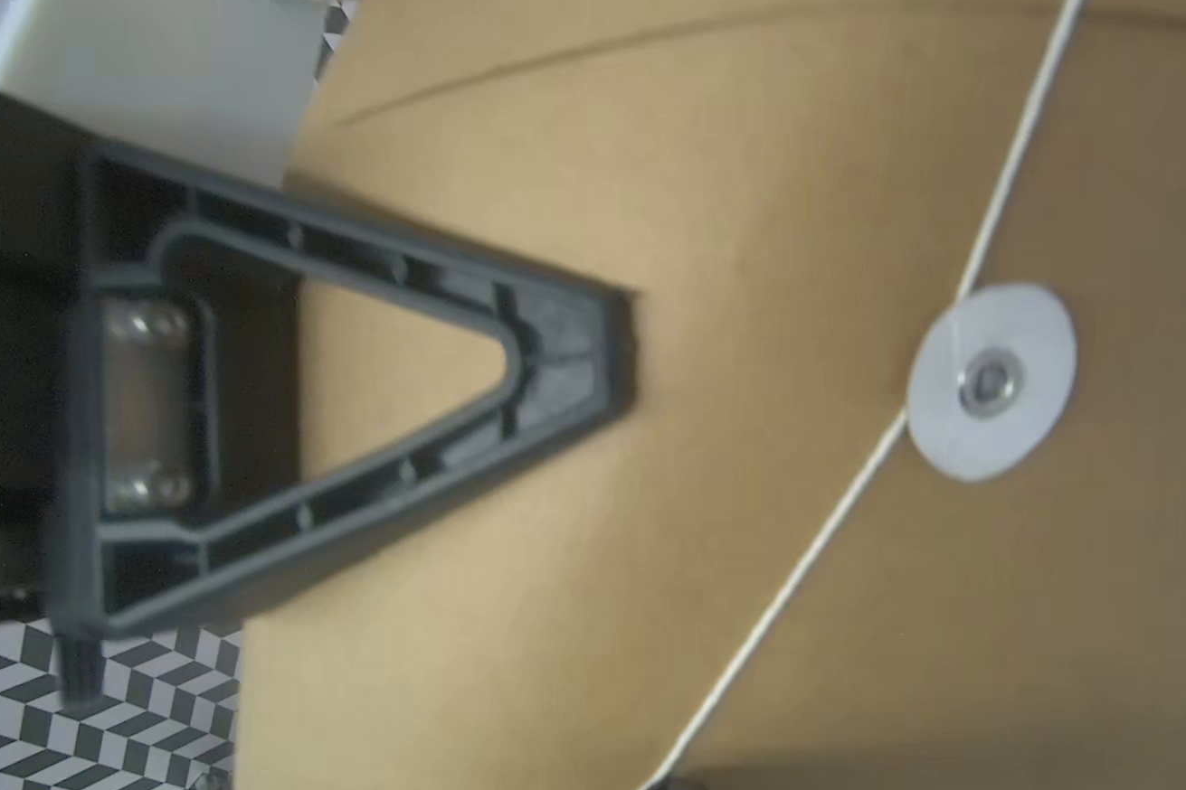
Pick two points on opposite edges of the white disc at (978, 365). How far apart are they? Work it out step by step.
Physical size ≈ 1.9 cm
Edges: (935, 322), (1048, 434)
Apparent size = √((1048 - 935)² + (434 - 322)²) = 159 px
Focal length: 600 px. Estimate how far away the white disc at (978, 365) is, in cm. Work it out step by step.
Distance from the camera = focal length × physical size / apparent size = 600 × 1.9 / 159 = 7.2 cm
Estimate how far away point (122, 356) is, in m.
0.084
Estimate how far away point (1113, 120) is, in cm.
6.9
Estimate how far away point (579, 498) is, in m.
0.084
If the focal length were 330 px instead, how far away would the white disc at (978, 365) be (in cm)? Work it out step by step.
Distance from the camera = focal length × physical size / apparent size = 330 × 1.9 / 159 = 3.9 cm
